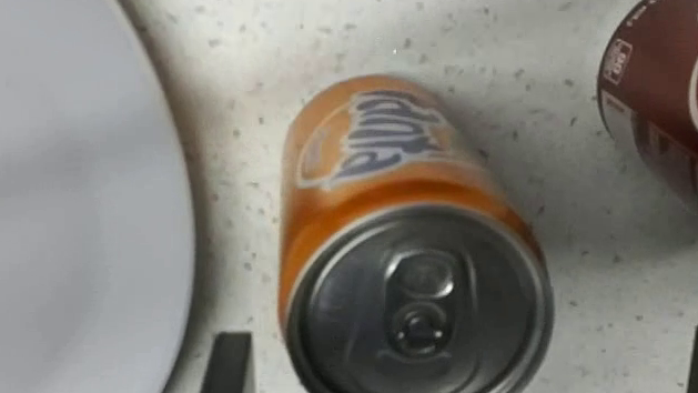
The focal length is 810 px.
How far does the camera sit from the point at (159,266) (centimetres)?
25.2 cm.

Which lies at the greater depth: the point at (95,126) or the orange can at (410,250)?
The point at (95,126).

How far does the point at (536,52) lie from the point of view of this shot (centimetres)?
24.9 cm.

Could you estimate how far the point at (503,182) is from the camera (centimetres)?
26.4 cm.

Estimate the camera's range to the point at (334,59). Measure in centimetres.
24.5 cm.

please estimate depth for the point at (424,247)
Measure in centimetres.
15.6 cm.

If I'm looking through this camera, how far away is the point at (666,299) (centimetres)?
28.2 cm.

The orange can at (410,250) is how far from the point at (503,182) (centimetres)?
11.5 cm.

